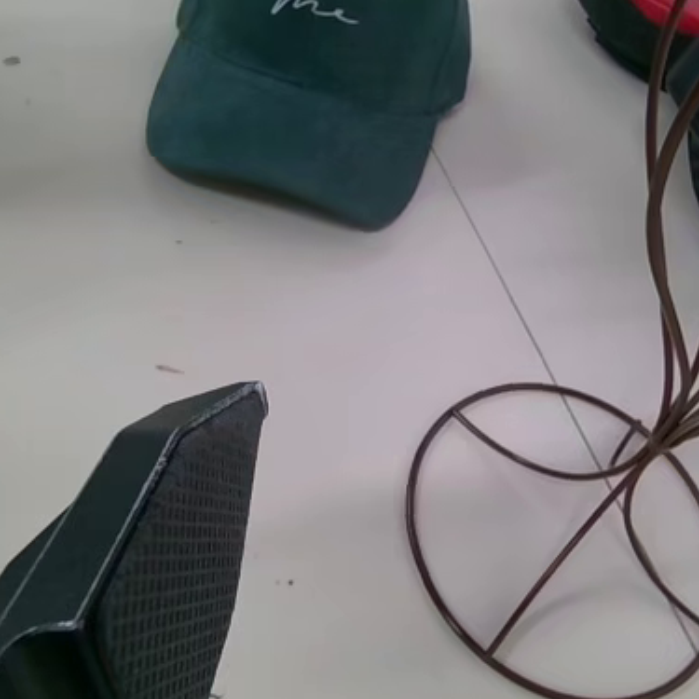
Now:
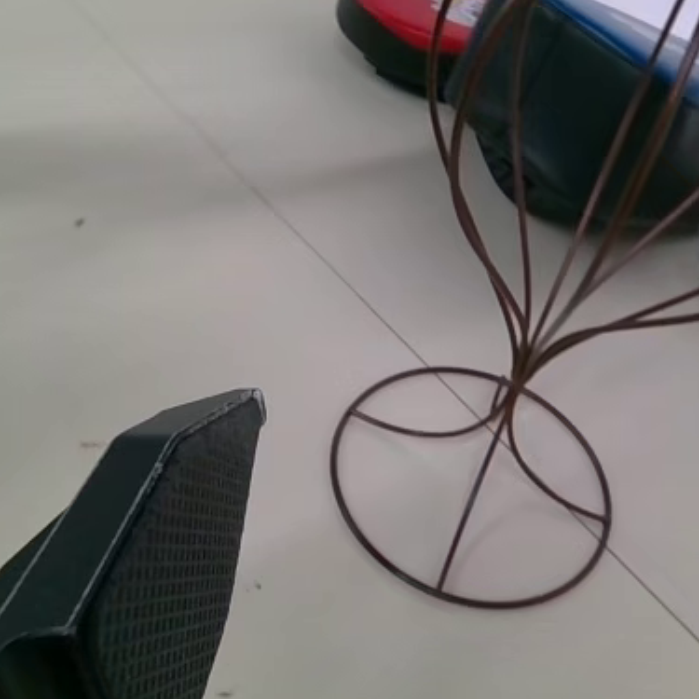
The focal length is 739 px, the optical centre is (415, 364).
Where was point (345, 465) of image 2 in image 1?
[428, 472]
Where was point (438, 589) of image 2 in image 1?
[489, 654]
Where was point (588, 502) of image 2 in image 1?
[696, 602]
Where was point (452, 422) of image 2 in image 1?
[564, 460]
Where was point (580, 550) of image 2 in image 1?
[670, 658]
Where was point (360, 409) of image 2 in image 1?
[464, 412]
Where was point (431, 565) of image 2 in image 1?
[489, 622]
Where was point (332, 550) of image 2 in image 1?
[385, 569]
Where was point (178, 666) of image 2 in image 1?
on the gripper
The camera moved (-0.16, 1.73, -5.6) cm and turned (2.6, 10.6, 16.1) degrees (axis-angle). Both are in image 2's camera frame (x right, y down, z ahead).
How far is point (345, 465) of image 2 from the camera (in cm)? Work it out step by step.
In image 1: (428, 472)
Lens distortion: small
Without the rotation = (428, 472) rotated by (-2.6, -10.6, -16.1) degrees = (327, 519)
Parallax in y = 519 − 465 = 54 px
Pixels from centre = 519 − 364 = 155 px
Depth = (focal length × move down − pixels from centre × move ahead) ÷ parallax = (739 × 1.73 − 155 × (-5.6)) ÷ 54 = (1278.47 − (-868)) ÷ 54 = 2146.47 ÷ 54 = 39.7 cm
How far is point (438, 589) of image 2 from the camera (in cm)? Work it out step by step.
In image 1: (489, 654)
Lens distortion: small
Without the rotation = (489, 654) rotated by (-2.6, -10.6, -16.1) degrees = (437, 676)
Parallax in y = 676 − 589 = 87 px
Pixels from centre = 676 − 364 = 312 px
Depth = (focal length × move down − pixels from centre × move ahead) ÷ parallax = (739 × 1.73 − 312 × (-5.6)) ÷ 87 = (1278.47 − (-1747.2)) ÷ 87 = 3025.67 ÷ 87 = 34.8 cm
